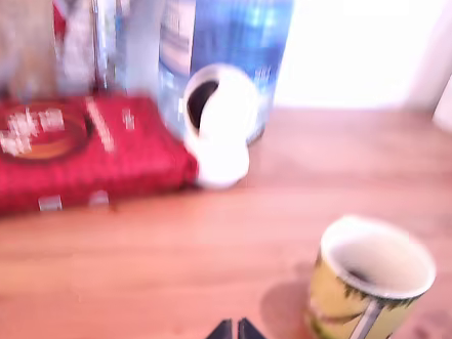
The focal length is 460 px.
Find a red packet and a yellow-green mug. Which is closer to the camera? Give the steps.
Red packet: at (58, 155), depth ≈ 45.3 cm
Yellow-green mug: at (372, 268), depth ≈ 38.6 cm
Depths: 38.6 < 45.3
Closer to the camera: yellow-green mug
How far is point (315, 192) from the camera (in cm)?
54.0
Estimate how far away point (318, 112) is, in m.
0.711
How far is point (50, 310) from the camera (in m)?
0.362
